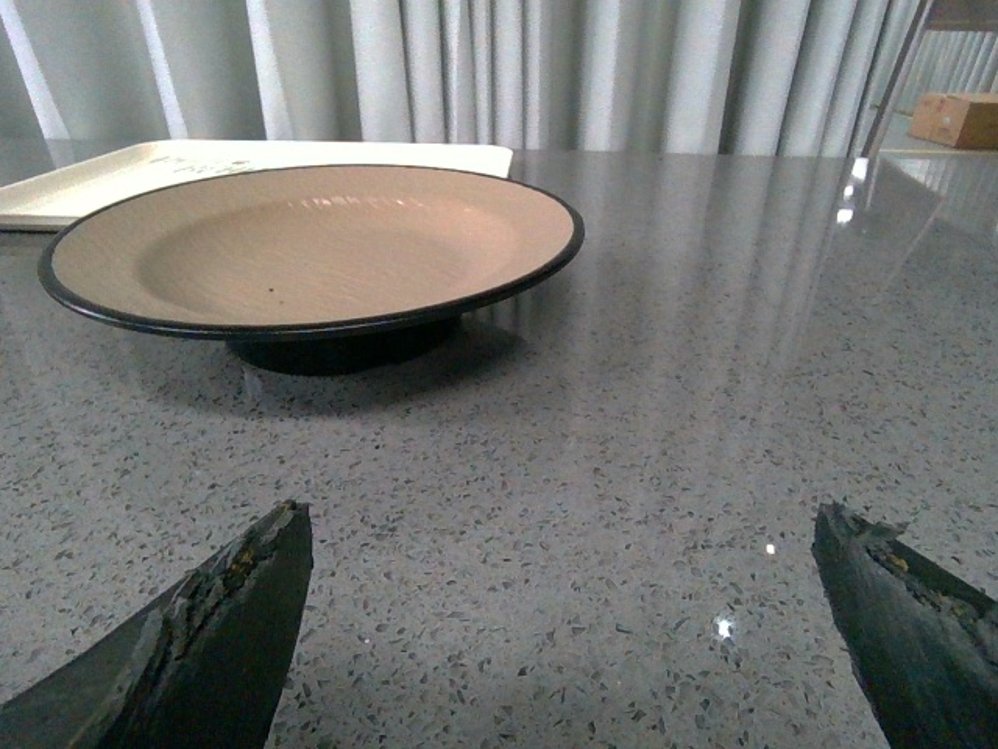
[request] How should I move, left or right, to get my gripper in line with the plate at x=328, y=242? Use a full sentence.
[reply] Relative to my fingers, the plate at x=328, y=242 is on my left.
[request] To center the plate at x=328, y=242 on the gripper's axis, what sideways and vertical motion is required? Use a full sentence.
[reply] The sideways and vertical offset from the gripper's axis to the plate at x=328, y=242 is 4.0 in to the left and 1.3 in down.
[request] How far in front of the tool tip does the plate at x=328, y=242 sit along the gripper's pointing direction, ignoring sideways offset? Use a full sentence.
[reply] The remaining forward travel before the fingers are even with the plate at x=328, y=242 is 9.9 in.
